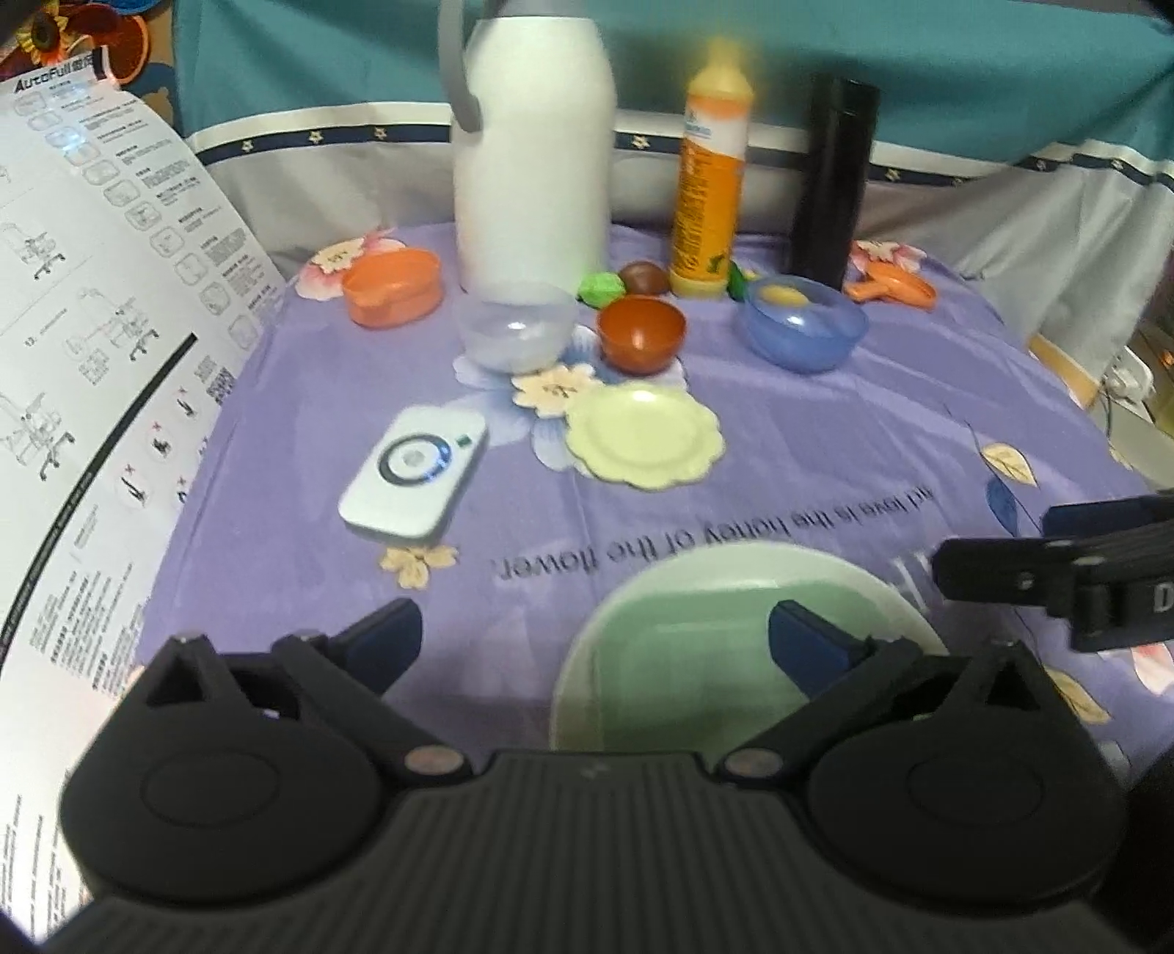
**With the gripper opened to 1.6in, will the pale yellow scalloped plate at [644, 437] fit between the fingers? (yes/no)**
no

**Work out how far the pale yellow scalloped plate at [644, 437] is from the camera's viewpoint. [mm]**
339mm

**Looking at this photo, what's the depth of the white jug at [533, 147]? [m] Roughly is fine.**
0.36m

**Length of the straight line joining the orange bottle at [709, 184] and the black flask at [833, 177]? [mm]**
131mm

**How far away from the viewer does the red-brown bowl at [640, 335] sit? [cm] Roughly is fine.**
40cm

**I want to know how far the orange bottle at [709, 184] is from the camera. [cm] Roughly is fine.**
40cm

